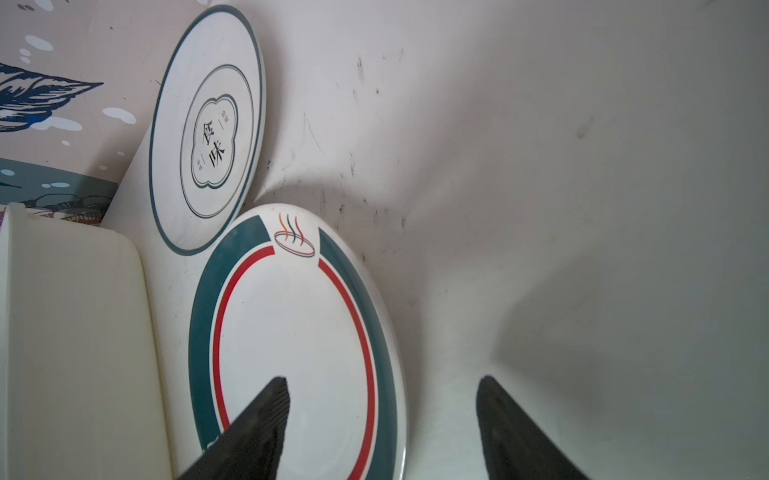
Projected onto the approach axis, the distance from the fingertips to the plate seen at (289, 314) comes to 7.2 cm.
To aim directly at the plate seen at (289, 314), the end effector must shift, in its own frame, down.
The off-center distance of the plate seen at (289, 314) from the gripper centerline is 6.1 cm to the left.
